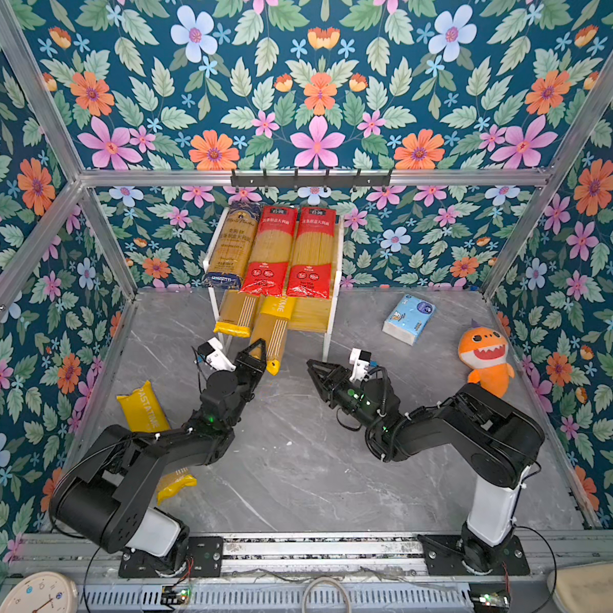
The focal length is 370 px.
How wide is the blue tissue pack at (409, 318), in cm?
10.3
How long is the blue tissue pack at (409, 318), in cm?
14.7
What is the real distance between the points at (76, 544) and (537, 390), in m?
1.201
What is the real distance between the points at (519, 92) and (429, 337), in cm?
62.2
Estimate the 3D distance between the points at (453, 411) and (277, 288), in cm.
39.0
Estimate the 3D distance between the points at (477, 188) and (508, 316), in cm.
43.1
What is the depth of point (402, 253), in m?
1.153
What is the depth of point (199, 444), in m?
0.625
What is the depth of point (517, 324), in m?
1.126
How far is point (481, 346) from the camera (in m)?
0.978
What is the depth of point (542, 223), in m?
1.010
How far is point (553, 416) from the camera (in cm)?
98.7
